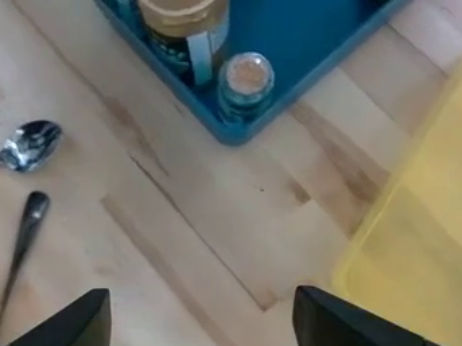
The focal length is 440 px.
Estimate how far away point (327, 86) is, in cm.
35.4
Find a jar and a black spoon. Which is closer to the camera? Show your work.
Jar: pixel (186, 19), depth: about 26.3 cm
Black spoon: pixel (35, 208), depth: about 36.7 cm
Comparison: 26.3 < 36.7
Closer: jar
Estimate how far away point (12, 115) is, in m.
0.384
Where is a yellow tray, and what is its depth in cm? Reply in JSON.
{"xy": [429, 267], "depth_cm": 32.8}
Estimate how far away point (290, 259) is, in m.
0.341
